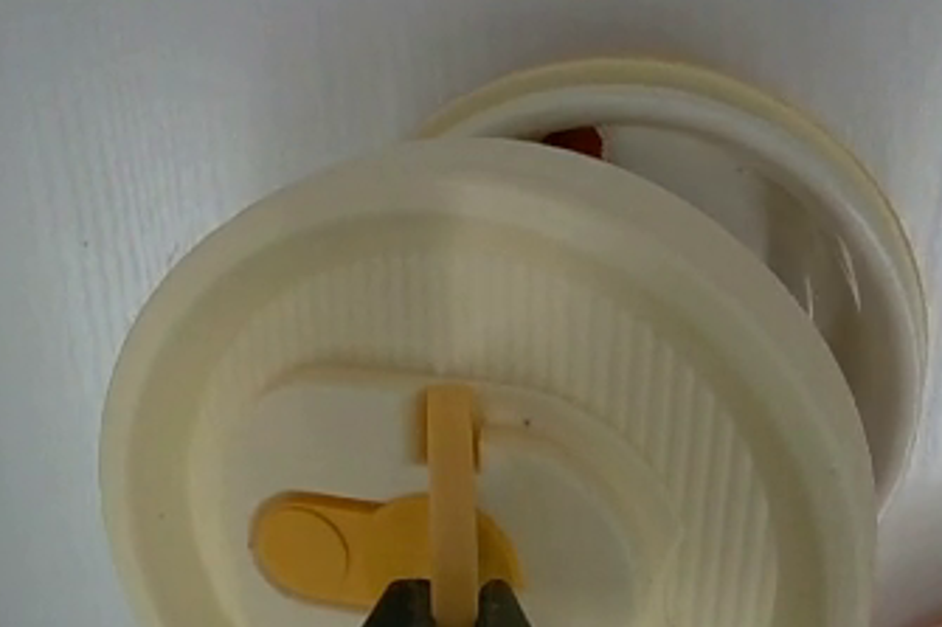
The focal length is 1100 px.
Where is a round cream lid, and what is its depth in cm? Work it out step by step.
Pixel: (673, 465)
Opposite edges: (107, 396), (873, 518)
Size in the image = sqrt((873 - 107)**2 + (518 - 396)**2) = 776 px
Physical size ~ 11.1 cm
Depth = focal length * physical size / size in the image = 1100 * 11.1 / 776 = 15.7 cm
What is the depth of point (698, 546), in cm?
15.4
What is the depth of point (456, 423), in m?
0.145
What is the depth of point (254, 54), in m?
0.230
